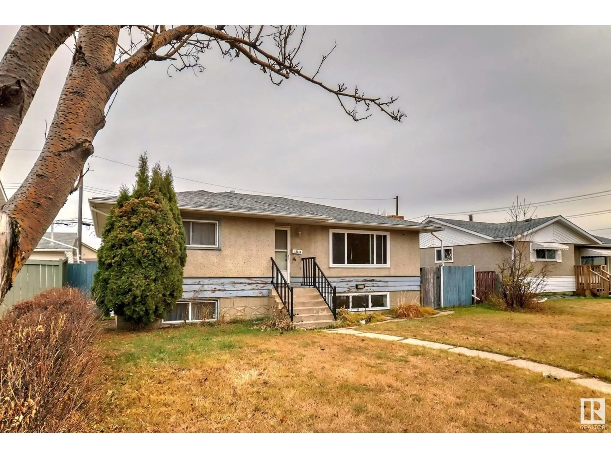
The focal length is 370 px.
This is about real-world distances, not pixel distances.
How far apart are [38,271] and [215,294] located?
12.4ft

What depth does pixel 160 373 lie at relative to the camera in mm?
4816

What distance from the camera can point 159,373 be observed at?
4816 millimetres

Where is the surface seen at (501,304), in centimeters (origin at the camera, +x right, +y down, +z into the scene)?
(667, 257, 1264)

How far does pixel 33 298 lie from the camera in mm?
6141

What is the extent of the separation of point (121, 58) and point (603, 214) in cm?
1181

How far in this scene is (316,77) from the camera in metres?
3.98

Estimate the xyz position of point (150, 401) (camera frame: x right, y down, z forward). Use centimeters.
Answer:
(-160, 178, 383)

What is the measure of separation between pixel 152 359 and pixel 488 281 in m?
13.0

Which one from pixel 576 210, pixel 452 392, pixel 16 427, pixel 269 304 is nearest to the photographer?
pixel 16 427

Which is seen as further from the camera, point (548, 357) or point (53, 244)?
point (53, 244)

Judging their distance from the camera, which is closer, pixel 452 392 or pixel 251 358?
pixel 452 392

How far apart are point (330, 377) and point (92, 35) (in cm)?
431

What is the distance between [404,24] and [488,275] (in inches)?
522

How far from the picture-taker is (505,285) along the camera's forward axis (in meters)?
12.9

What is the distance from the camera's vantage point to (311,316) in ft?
30.4

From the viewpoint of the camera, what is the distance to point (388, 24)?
340 cm

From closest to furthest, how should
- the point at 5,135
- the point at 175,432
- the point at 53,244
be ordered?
the point at 5,135 < the point at 175,432 < the point at 53,244

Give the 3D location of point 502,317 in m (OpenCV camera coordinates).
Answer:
(5.60, 2.53, 10.59)

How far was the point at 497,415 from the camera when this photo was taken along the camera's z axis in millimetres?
3629

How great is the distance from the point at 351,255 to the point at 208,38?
8.93m

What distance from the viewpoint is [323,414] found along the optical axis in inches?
143

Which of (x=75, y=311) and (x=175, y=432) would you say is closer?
(x=175, y=432)
